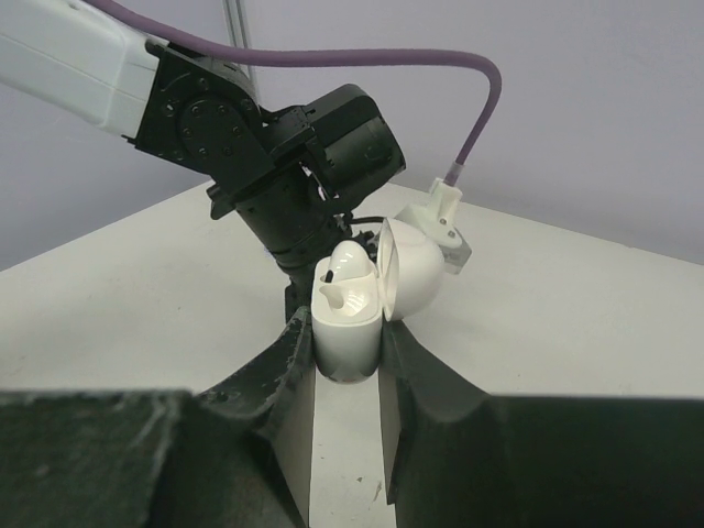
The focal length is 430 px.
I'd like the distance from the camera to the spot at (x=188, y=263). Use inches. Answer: It's 23.3 in away.
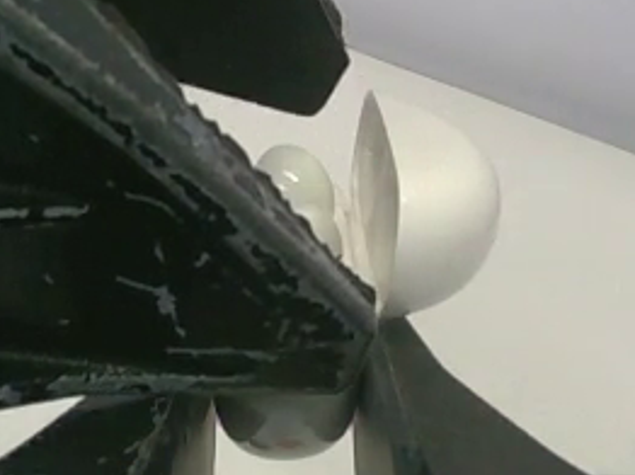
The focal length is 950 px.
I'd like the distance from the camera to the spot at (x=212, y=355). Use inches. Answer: It's 3.8 in away.
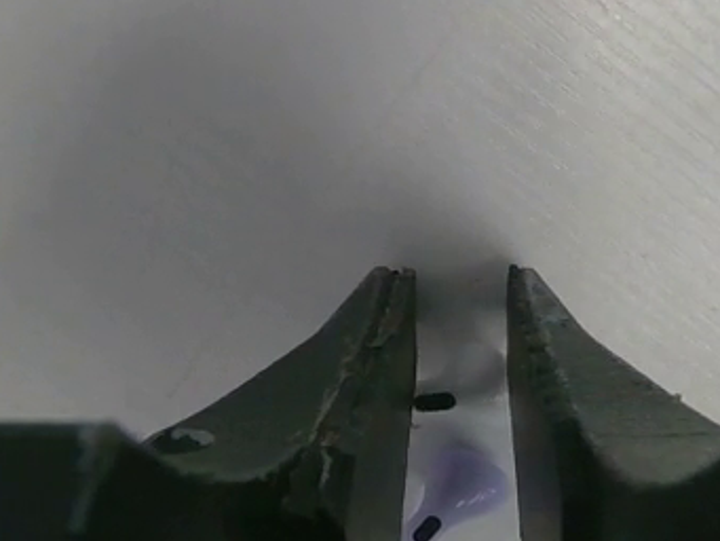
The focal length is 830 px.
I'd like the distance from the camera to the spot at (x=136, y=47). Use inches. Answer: It's 5.5 in away.
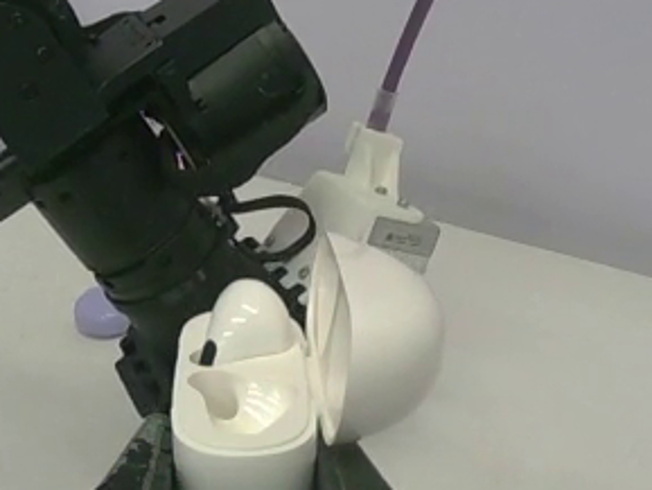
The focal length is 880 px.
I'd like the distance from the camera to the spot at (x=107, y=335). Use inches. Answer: It's 23.3 in away.
